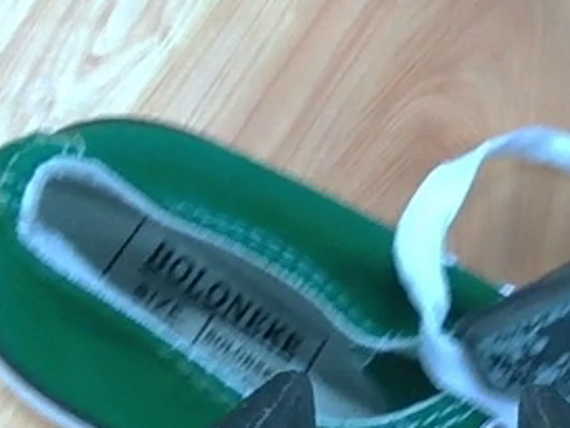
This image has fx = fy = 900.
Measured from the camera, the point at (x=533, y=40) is 26.1 centimetres away.
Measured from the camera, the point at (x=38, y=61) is 22.2 centimetres away.
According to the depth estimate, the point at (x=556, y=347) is 15.4 centimetres from the camera.
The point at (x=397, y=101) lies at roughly 24.6 centimetres from the camera.
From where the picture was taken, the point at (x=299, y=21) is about 24.1 centimetres away.
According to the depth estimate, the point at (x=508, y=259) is 24.7 centimetres from the camera.
